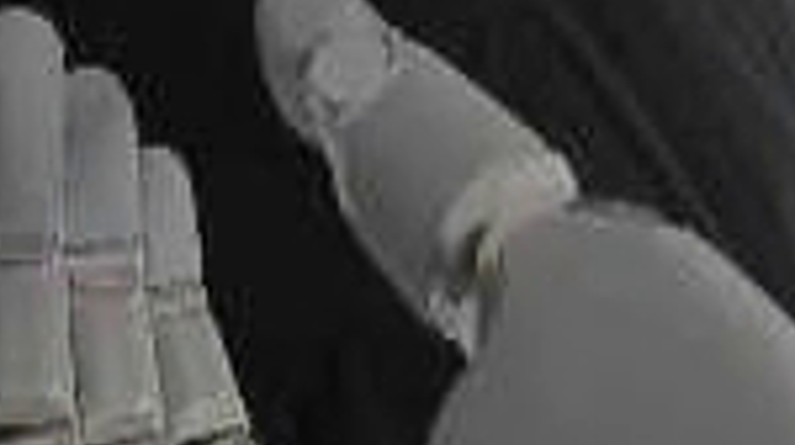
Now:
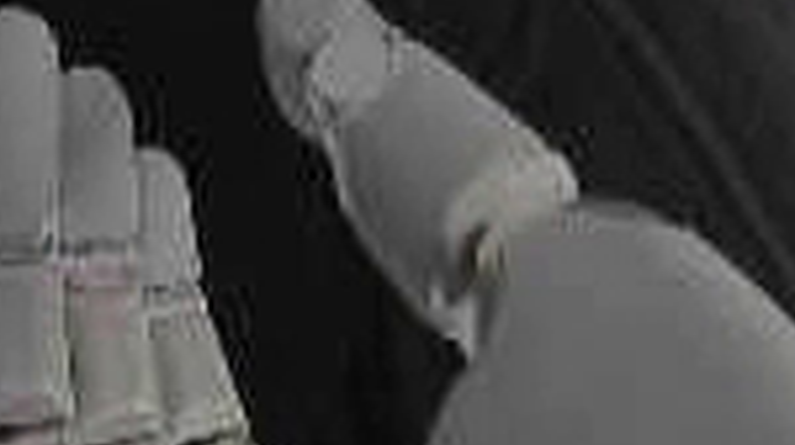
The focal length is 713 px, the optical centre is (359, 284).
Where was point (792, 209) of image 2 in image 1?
[753, 232]
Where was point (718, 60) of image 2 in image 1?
[678, 83]
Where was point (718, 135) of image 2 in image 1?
[678, 158]
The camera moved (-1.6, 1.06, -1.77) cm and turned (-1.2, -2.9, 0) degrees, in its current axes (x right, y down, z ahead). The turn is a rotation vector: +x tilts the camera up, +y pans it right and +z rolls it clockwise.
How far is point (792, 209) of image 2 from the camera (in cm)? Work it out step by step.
In image 1: (753, 232)
Lens distortion: too large to triangulate
Estimated depth ≈ 128.9 cm
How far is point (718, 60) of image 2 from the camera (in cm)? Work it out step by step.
In image 1: (678, 83)
Lens distortion: too large to triangulate
Estimated depth ≈ 121.0 cm
